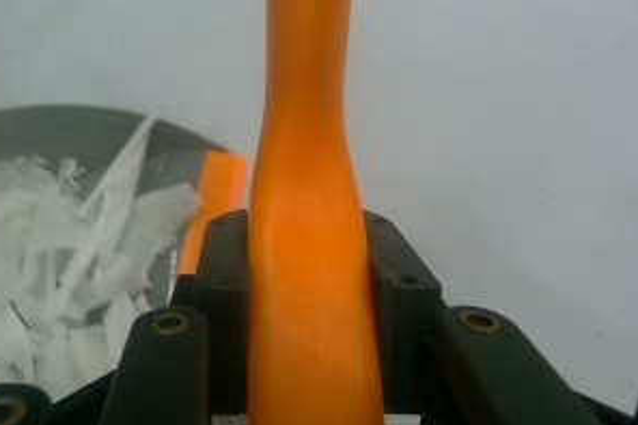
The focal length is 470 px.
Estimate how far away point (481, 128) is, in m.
0.18
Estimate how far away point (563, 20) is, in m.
0.20
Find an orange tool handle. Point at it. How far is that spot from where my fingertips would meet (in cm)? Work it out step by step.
Where the fingertips would meet: pixel (290, 249), depth ≈ 11.2 cm
Orange tool handle: pixel (315, 406), depth ≈ 7.1 cm
Forward = object depth − fingertip depth = 7.1 − 11.2 = -4.1 cm
Right of the fingertips ≈ 0.1 cm
Down from the fingertips ≈ 2.1 cm
Distance = √(forward² + right² + down²) = √((-4.1)² + 0.1² + 2.1²) = 4.6 cm
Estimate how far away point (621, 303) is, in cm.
14.5
